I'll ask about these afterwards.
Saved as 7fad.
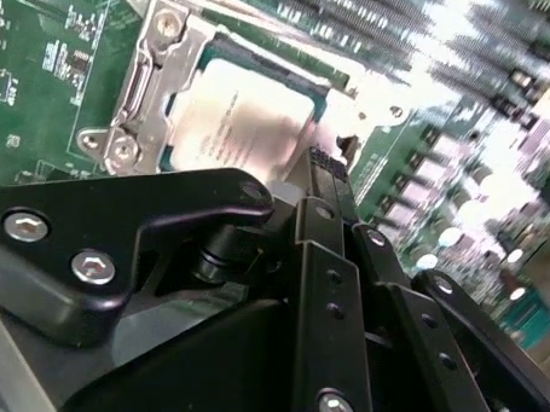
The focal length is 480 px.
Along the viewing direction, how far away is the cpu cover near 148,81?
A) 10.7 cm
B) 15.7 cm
B)
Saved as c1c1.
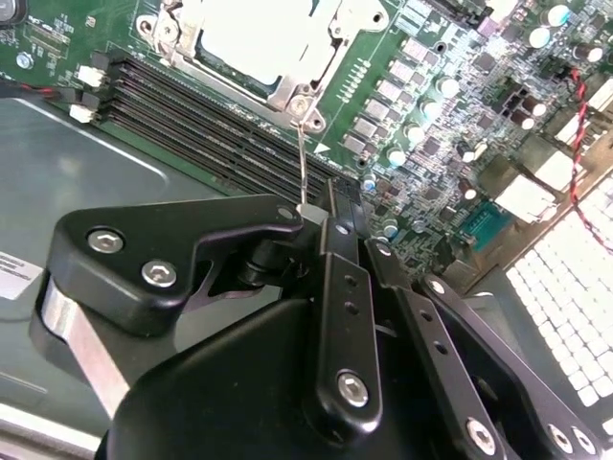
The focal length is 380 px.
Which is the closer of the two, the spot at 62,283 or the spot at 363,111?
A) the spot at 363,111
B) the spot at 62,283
B)
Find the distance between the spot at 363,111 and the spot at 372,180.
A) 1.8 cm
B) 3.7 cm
B)
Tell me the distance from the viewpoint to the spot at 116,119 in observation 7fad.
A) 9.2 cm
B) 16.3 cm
B)
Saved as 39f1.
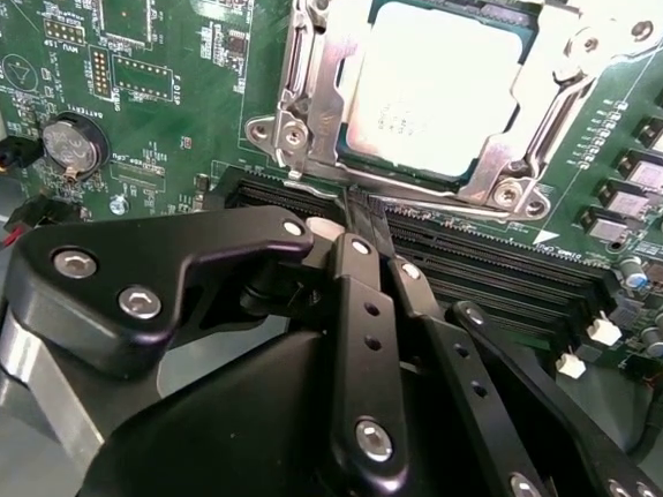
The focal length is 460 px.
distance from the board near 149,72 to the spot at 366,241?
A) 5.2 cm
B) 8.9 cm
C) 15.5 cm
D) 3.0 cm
B)
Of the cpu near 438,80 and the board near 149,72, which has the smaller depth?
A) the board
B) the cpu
B)
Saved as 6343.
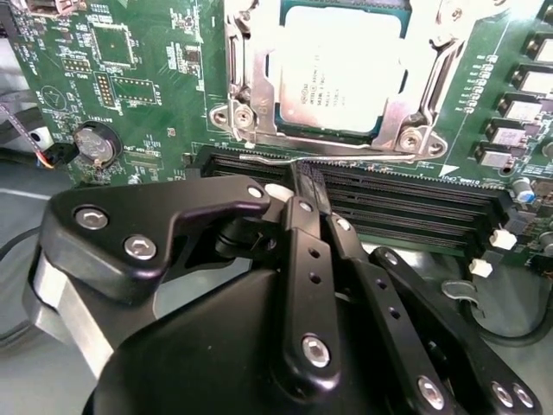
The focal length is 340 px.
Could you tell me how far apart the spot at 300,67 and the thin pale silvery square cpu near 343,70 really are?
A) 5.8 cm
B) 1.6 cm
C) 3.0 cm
B)
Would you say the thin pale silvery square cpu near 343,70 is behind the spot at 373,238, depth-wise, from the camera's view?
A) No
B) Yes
A)
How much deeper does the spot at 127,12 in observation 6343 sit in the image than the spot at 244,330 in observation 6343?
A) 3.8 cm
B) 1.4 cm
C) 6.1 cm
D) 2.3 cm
C)
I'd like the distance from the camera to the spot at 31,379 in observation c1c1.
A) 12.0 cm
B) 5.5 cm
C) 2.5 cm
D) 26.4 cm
D)
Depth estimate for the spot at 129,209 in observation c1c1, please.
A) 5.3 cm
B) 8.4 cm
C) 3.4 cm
B)
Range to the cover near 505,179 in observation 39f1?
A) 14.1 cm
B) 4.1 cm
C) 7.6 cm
A)
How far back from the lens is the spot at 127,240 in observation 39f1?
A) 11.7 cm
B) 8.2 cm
B)
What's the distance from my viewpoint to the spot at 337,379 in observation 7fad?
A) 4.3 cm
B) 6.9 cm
B)
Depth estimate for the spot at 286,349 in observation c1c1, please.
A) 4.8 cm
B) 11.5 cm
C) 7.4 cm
C)
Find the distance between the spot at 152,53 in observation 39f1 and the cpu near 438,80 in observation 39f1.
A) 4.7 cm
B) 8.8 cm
B)
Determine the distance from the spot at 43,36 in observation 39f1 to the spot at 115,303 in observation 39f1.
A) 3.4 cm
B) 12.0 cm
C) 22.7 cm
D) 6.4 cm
B)
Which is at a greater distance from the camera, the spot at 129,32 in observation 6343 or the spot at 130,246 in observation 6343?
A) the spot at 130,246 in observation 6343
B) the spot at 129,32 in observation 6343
B)
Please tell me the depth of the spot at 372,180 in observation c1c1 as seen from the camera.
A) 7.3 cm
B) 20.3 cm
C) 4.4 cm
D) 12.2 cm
B)
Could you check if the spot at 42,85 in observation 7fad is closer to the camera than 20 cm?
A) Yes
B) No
A)
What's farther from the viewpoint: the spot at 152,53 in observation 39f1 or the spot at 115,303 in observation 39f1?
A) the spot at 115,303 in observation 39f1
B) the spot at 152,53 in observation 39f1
B)
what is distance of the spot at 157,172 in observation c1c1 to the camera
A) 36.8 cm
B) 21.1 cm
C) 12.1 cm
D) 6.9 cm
B)
